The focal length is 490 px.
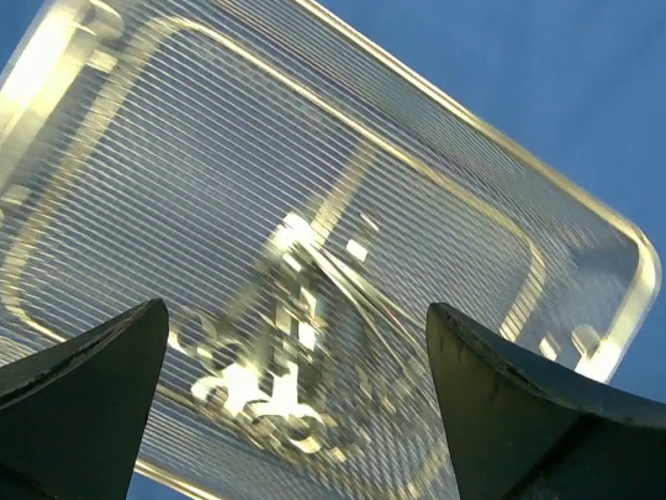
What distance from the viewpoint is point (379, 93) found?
12.67 inches

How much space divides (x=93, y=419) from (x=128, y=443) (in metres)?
0.02

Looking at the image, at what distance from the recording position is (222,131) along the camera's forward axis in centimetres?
30.1

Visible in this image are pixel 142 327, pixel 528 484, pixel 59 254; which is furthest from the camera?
pixel 59 254

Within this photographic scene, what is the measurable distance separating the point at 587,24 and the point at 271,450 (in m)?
0.37

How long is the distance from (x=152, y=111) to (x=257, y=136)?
0.214ft

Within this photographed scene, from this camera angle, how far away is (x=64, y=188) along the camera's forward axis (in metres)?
0.28

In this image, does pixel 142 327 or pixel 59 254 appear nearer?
pixel 142 327

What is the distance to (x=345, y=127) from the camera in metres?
0.32

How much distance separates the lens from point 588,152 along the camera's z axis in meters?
0.36

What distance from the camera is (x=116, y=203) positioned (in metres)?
0.29

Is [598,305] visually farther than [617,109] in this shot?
No

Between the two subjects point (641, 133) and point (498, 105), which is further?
point (641, 133)

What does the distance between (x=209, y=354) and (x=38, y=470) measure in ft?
0.76

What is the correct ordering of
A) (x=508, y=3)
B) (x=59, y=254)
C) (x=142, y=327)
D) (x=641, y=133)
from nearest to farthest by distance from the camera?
(x=142, y=327)
(x=59, y=254)
(x=508, y=3)
(x=641, y=133)

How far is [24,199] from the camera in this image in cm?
27.5

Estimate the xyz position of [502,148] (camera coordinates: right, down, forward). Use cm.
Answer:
(11.7, -7.0, 34.1)

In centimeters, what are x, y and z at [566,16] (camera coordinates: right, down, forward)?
(16.6, -16.6, 35.0)

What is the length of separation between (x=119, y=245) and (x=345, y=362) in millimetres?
163

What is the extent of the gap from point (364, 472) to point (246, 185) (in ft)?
0.69

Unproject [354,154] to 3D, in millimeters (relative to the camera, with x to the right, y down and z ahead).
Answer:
(14, -62, 319)

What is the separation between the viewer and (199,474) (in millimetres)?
308

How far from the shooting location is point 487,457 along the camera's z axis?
9.9 cm
